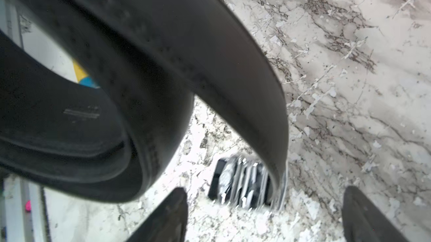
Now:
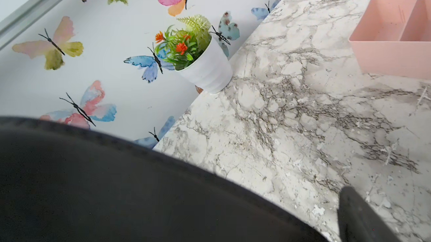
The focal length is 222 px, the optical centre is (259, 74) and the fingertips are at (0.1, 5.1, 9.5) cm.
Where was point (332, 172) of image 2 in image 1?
[286, 53]
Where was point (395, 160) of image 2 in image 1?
[356, 56]
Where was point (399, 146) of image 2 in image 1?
[365, 44]
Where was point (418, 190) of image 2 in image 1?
[368, 88]
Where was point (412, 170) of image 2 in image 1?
[368, 69]
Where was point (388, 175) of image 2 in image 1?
[344, 69]
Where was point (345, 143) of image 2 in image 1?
[308, 28]
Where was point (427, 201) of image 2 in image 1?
[373, 98]
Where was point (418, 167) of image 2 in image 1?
[375, 68]
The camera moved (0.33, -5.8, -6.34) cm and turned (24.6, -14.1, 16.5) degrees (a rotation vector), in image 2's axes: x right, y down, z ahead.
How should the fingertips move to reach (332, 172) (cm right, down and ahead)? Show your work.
Same point in image 1: (286, 53)
Lens distortion: small, but non-square pixels can throw off triangulation
Depth by eye ≈ 30.8 cm
Right of the camera ≈ 10.3 cm
Down from the camera ≈ 12.7 cm
From the fingertips = (right, down, depth) - fingertips = (10.3, 12.7, 30.8) - (0.1, 5.1, 9.5) = (10.2, 7.6, 21.3) cm
Between the fingers? no
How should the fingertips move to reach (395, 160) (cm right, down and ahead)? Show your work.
Same point in image 1: (356, 56)
Lens distortion: small
With the camera's turn undone = (356, 56) rotated by (-24.6, 14.1, -16.5) degrees = (439, 116)
Disparity in x = 439 - 395 = 44 px
Pixels from centre = 439 - 259 = 180 px
Depth = (focal length × move right - pixels from centre × move ahead) / disparity = (222 × 0.33 - 180 × (-6.34)) / 44 = (73.26 - (-1141.2)) / 44 = 1214.46 / 44 = 27.6 cm
Right of the camera ≈ 17.1 cm
Down from the camera ≈ 10.0 cm
From the fingertips = (right, down, depth) - fingertips = (17.1, 10.0, 27.6) - (0.1, 5.1, 9.5) = (17.0, 4.9, 18.1) cm
Between the fingers? no
